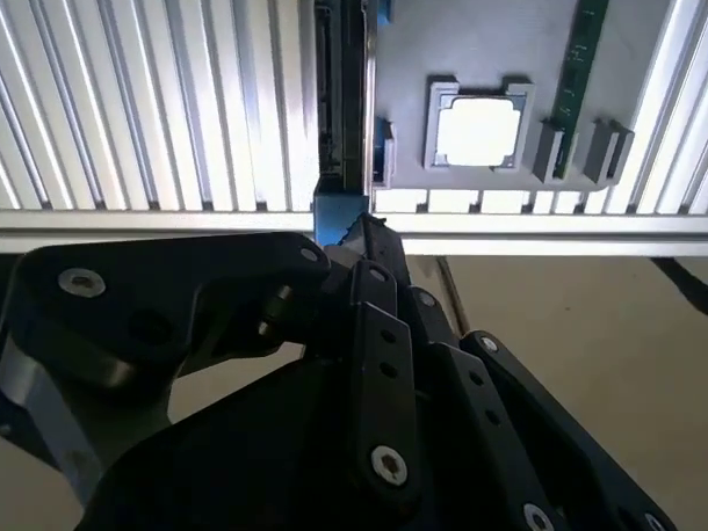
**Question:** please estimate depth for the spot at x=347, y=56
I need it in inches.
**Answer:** 5.7 inches

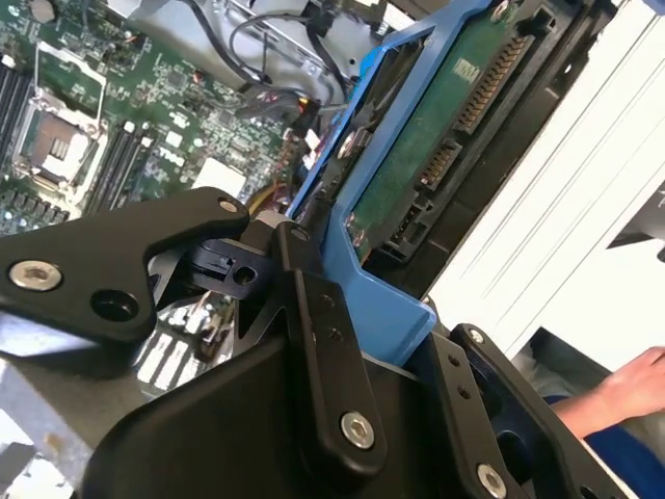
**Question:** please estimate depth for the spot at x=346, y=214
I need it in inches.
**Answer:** 5.5 inches

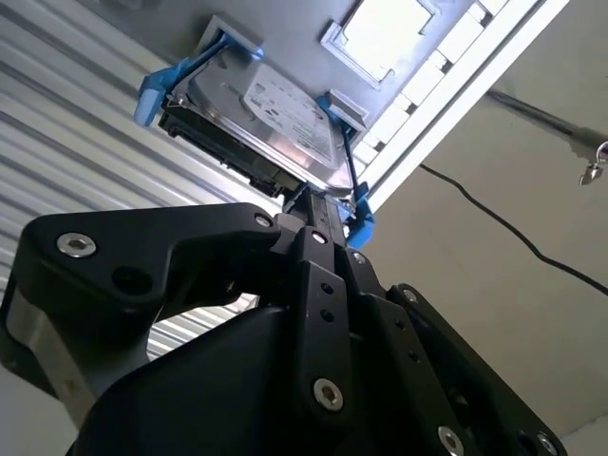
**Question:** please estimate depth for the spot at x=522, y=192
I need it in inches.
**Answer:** 48.8 inches

